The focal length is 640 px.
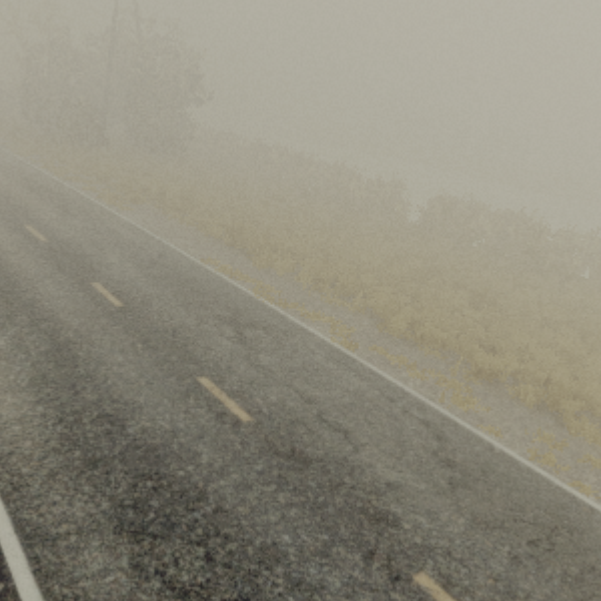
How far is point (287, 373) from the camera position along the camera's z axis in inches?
436

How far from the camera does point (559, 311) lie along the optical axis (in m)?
17.6

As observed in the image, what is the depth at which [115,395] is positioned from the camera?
30.2ft

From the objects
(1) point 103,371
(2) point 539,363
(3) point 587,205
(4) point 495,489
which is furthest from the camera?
(3) point 587,205

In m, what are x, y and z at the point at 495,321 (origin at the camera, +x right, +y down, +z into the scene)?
(4.98, 0.65, 16.99)

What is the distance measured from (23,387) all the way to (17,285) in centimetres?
466

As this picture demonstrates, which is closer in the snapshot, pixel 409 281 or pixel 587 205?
pixel 409 281

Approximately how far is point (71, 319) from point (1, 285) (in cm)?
231

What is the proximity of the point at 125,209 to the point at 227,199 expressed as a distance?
4.75m

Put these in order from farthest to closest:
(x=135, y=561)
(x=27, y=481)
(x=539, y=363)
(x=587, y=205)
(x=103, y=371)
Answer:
(x=587, y=205)
(x=539, y=363)
(x=103, y=371)
(x=27, y=481)
(x=135, y=561)

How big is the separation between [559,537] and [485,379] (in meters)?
5.57

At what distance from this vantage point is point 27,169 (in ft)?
87.8

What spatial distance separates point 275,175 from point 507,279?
59.1ft

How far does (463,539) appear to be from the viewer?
7282mm

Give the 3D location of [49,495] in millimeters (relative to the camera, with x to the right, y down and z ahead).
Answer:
(-2843, 2205, 6812)

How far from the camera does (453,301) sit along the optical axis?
17.7 meters

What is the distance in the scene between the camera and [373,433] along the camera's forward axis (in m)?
9.48

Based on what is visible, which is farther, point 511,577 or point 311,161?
point 311,161

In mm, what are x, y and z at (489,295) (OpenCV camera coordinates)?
(5274, -18, 18692)

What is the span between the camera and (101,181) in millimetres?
27613

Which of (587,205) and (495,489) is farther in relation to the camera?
(587,205)

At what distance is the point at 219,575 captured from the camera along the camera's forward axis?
601 cm
